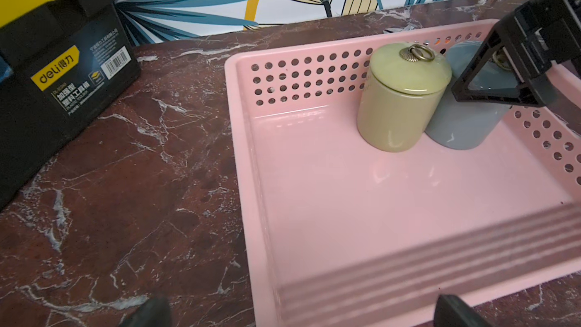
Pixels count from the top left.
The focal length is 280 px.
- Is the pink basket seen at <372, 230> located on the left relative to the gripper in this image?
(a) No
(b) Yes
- (a) No
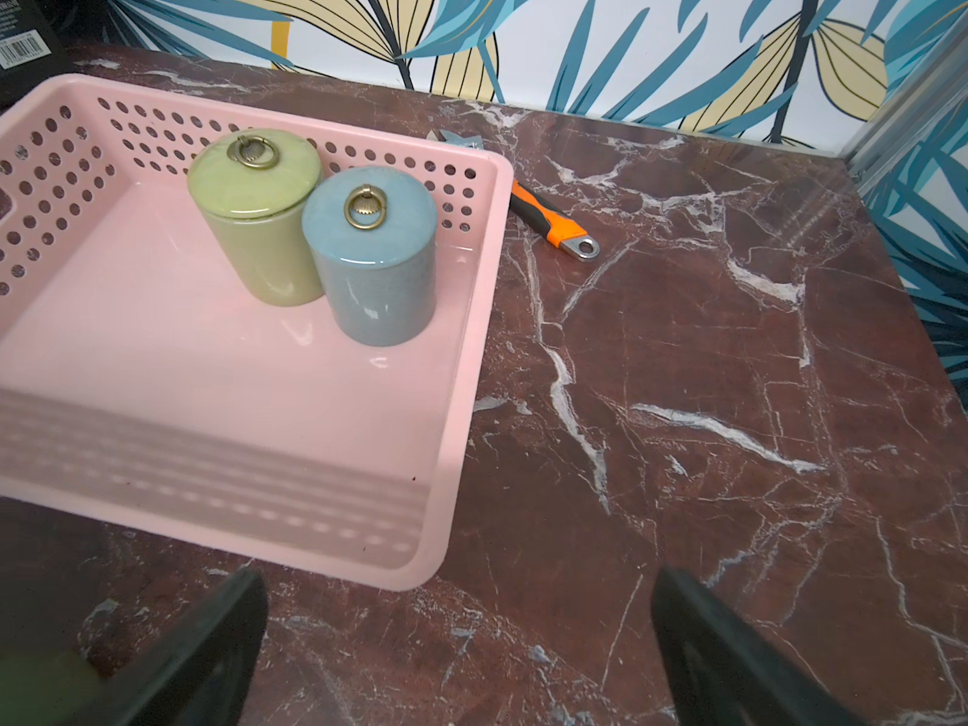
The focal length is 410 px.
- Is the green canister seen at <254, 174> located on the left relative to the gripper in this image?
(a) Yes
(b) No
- (a) Yes
